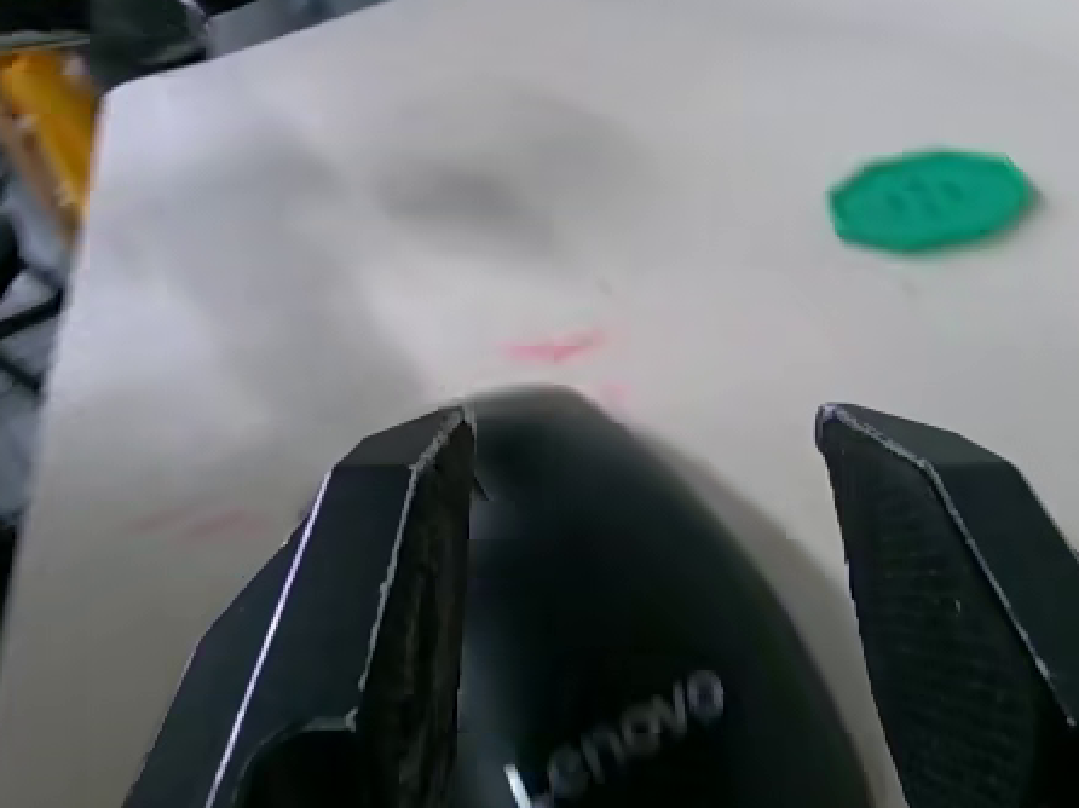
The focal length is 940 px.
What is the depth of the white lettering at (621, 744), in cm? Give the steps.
Physical size: about 2.9 cm
Endpoints: (515, 801), (722, 690)
Apparent size = sqrt((722 - 515)^2 + (801 - 690)^2) = 235 px
Distance = focal length * physical size / apparent size = 940 * 2.9 / 235 = 11.6 cm
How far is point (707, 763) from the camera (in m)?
0.11
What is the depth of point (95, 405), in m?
0.27
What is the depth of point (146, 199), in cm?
42.6
